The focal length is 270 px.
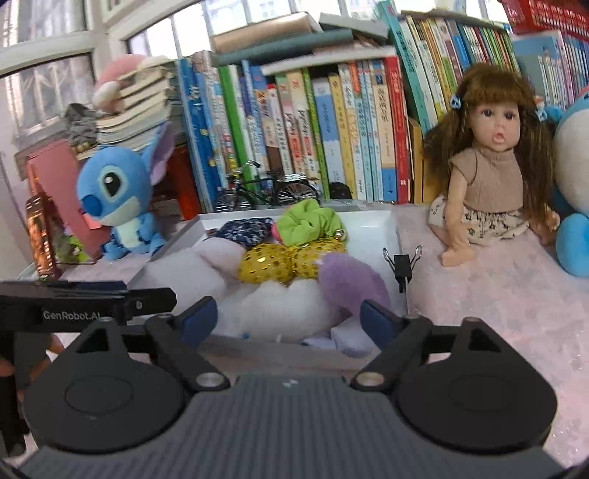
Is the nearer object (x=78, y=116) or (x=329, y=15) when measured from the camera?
(x=329, y=15)

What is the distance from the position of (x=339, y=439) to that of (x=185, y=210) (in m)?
0.490

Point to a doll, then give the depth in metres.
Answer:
(489, 173), 0.262 metres

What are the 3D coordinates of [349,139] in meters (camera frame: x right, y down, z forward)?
(0.093, -0.154, 0.416)

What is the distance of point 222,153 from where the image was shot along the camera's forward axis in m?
0.432

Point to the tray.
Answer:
(390, 225)

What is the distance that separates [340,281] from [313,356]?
6.0cm

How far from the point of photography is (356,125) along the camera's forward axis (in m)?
0.397

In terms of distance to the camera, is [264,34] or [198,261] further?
[264,34]

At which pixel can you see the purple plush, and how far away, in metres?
(349, 282), 0.200 metres

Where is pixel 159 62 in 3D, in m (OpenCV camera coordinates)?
(-0.246, -0.321, 0.392)

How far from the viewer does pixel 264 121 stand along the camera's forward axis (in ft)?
1.360

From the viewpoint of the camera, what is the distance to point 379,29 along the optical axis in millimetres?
299

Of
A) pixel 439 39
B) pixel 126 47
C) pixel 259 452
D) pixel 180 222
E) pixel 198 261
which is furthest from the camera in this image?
pixel 126 47

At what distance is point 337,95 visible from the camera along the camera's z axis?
0.383 metres

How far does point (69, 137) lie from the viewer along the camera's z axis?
1.557ft

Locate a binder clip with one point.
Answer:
[402, 264]

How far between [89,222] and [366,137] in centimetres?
51.8

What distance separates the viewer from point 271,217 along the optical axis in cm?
39.7

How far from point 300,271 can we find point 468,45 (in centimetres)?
43.7

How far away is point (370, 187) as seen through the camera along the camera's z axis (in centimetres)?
44.1
